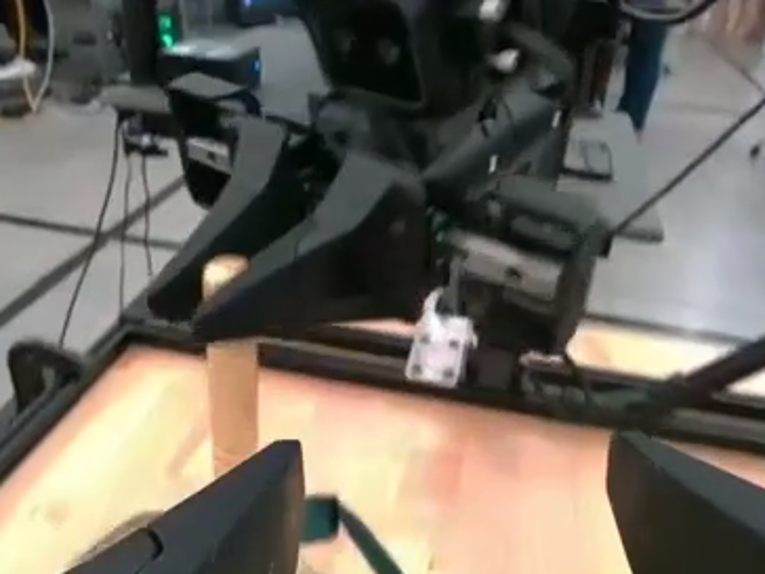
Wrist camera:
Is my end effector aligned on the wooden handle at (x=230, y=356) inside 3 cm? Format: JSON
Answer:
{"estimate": false}
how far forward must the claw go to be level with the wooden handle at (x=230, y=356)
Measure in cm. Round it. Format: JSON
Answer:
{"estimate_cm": 10}
